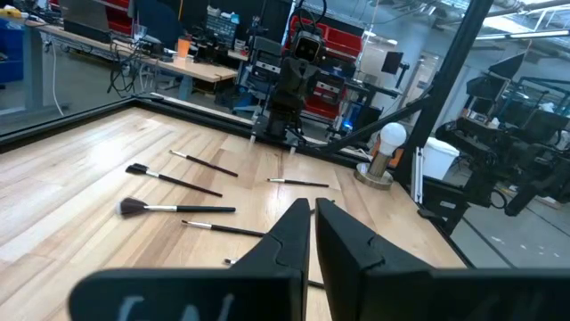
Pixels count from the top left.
The silver ferrule near x=157, y=208 is positioned to the gripper's left.
Measured along the approach axis, the fingertips are short of the silver ferrule near x=157, y=208 by 0.24 m.
From where the picture was taken, the brush near x=139, y=169 is about 0.46 m away.
The left/right displacement of the brush near x=139, y=169 relative to the tool tip is 0.25 m left.
